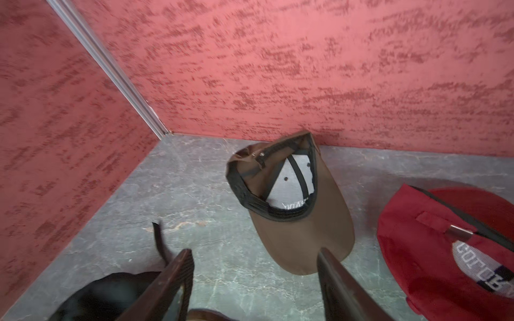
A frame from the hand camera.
- shift to point the fingers at the red fabric at (443, 293): right: 22.4 cm / down: 14.3 cm
- the red fabric at (443, 293) forward distance from tips along the gripper's axis: 6.3 cm
